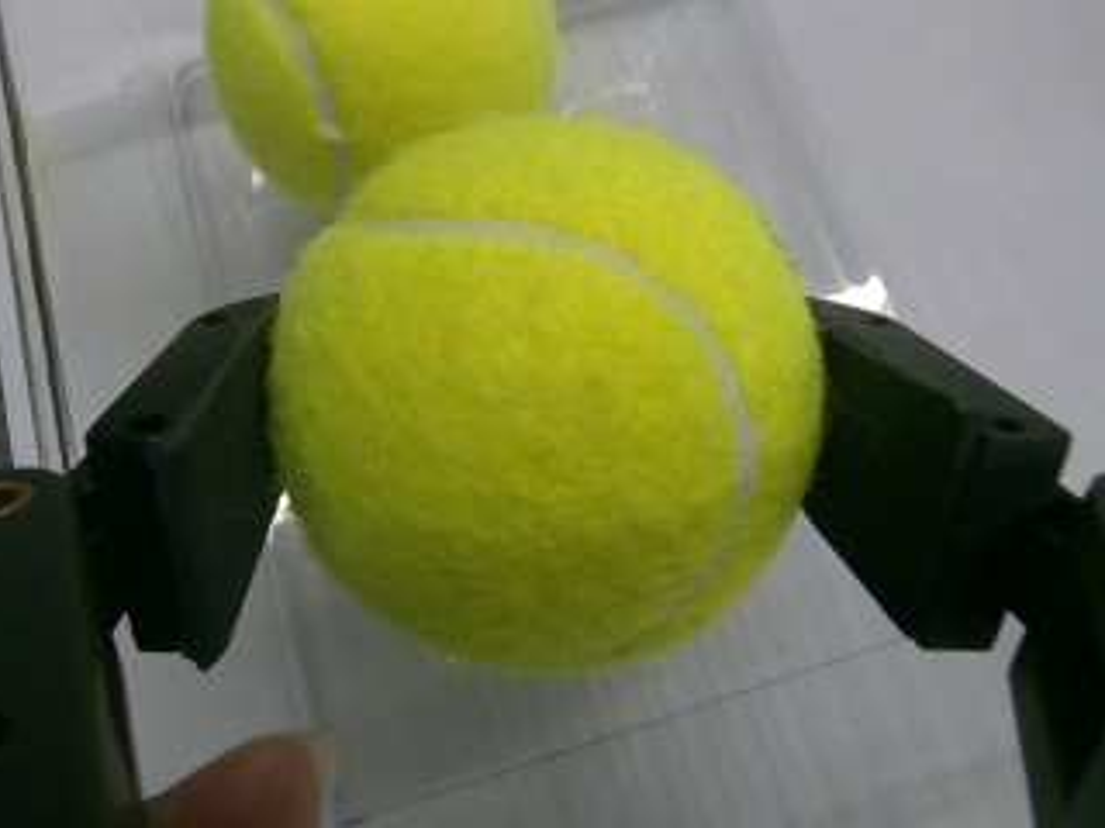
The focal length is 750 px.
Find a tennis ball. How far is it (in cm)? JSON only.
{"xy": [543, 370], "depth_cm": 7.7}
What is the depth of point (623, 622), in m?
0.087
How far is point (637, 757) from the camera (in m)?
0.148
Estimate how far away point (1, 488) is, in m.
0.075
